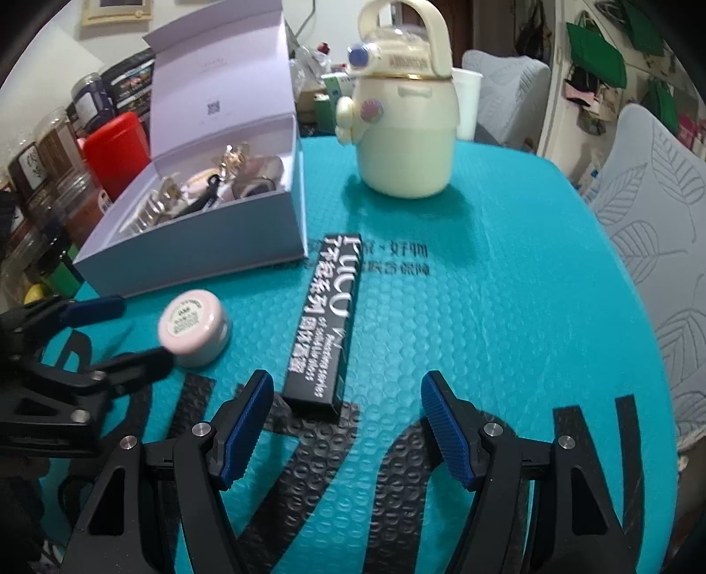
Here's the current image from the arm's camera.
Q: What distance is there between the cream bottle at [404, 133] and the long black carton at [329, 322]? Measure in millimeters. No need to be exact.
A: 156 mm
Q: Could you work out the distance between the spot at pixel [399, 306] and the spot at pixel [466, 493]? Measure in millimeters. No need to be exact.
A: 115 mm
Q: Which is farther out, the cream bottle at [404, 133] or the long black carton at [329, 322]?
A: The cream bottle
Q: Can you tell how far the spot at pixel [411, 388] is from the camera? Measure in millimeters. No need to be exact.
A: 134 mm
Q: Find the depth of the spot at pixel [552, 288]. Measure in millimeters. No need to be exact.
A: 164 mm
